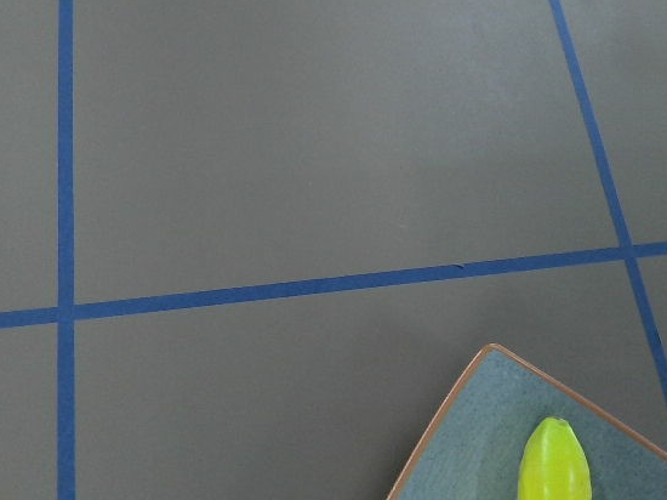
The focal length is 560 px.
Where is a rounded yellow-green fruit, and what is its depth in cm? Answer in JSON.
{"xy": [553, 464], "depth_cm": 30.3}
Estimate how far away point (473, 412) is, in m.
0.32
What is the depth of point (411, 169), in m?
0.42
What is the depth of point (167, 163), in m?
0.40
